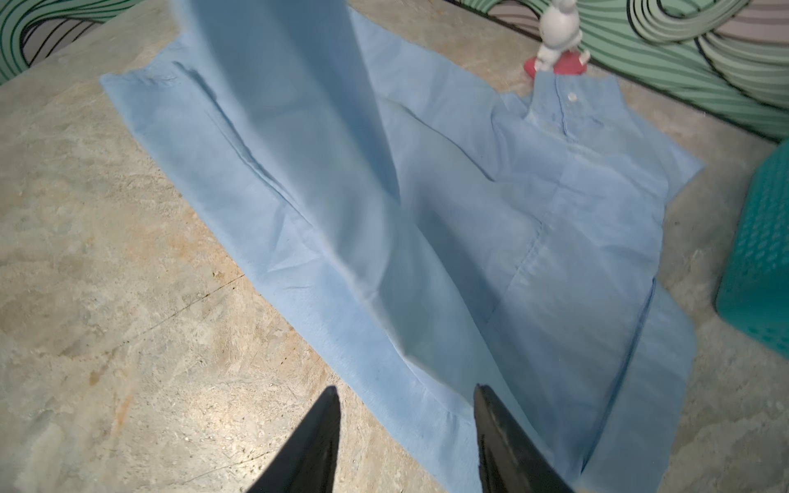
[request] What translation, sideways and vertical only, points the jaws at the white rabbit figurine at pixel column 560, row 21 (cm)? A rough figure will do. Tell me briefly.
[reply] Translate 17 cm to the right and 15 cm up.
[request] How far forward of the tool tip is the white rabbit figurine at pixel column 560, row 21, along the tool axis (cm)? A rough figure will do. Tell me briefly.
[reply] 30 cm along the approach axis.
